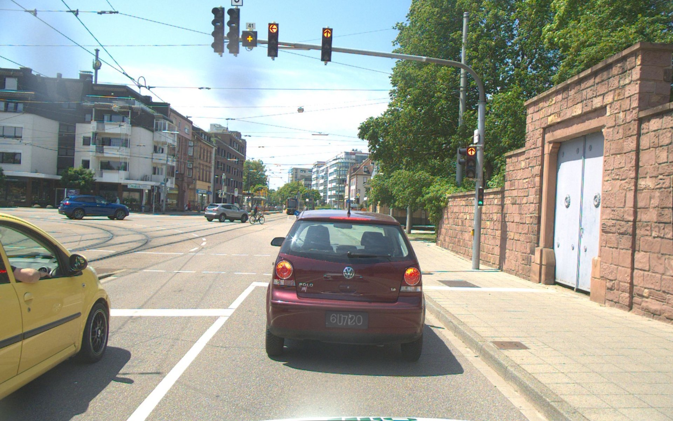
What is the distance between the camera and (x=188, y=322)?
283 inches

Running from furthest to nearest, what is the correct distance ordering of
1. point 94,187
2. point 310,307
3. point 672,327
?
point 94,187 > point 672,327 > point 310,307

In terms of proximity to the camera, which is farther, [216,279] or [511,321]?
[216,279]

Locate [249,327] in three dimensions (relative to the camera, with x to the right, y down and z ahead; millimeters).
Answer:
(-1155, 1431, 7080)

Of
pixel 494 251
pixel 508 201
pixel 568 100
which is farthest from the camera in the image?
pixel 494 251

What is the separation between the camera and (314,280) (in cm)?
537

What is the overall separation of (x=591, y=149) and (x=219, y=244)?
48.8ft

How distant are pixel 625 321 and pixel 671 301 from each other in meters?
0.66

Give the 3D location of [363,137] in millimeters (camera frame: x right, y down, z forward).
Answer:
(1094, -3377, 28862)

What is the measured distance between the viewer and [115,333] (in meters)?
5.91

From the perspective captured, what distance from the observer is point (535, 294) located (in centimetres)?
1021

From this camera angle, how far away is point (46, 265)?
4964 mm

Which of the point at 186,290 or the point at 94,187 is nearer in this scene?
the point at 186,290

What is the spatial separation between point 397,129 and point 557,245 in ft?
49.3

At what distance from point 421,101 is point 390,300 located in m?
20.1

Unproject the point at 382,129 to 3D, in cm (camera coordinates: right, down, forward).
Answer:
(191, -348, 2665)

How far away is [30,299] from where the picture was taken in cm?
409

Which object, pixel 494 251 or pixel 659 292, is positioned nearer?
pixel 659 292

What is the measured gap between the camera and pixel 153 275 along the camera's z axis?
11912 mm

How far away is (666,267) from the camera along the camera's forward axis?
25.5 feet

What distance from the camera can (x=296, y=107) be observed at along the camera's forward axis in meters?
42.5

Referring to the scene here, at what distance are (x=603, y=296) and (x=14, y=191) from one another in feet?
254

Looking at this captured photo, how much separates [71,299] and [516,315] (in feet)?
18.9
